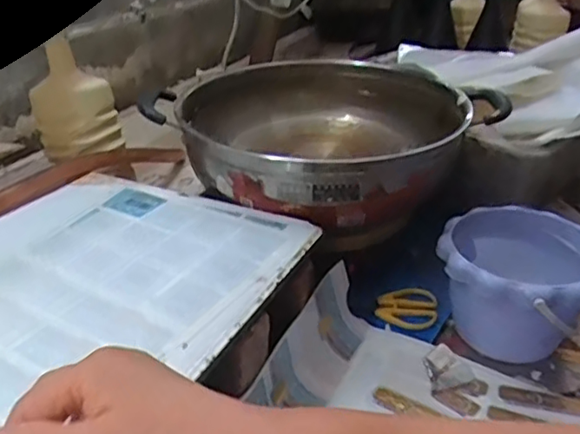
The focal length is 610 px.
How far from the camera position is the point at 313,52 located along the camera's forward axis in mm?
1535

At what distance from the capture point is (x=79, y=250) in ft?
1.849

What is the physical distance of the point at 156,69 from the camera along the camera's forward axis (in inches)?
51.64

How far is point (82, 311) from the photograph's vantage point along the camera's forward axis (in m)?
0.490

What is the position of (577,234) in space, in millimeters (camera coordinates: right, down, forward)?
(292, 18, 618)

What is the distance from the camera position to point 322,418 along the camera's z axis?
0.920 feet

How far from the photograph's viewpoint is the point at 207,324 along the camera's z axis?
1.530 feet

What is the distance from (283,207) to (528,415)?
29.8 centimetres

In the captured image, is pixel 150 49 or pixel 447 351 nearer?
pixel 447 351

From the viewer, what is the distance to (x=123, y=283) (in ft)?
1.697

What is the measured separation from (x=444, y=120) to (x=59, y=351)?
480mm

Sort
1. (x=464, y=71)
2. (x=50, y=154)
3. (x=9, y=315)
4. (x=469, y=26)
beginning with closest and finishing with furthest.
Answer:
1. (x=9, y=315)
2. (x=50, y=154)
3. (x=464, y=71)
4. (x=469, y=26)

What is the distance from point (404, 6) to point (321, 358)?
0.807 m

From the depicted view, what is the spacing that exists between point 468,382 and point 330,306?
151 millimetres

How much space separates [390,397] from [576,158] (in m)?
0.446

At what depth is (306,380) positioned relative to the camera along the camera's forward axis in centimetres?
57.5

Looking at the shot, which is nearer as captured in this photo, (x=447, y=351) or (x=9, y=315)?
(x=9, y=315)

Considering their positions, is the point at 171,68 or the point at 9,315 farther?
the point at 171,68

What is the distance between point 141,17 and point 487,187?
625mm

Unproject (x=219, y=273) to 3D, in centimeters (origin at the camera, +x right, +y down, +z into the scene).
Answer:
(-6.0, 4.8, 51.8)

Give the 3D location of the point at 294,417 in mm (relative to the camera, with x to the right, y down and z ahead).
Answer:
(2, 92, 278)

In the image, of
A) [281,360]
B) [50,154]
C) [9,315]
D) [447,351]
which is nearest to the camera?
[9,315]

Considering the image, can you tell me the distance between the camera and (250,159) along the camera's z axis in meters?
0.588
